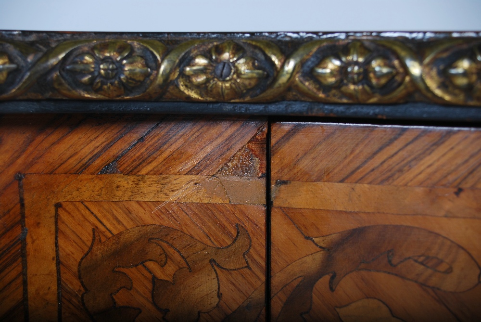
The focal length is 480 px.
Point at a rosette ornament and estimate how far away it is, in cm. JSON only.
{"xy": [357, 72], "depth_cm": 13.5}
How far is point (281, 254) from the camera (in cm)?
16.4
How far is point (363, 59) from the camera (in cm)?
13.5
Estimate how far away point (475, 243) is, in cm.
15.0
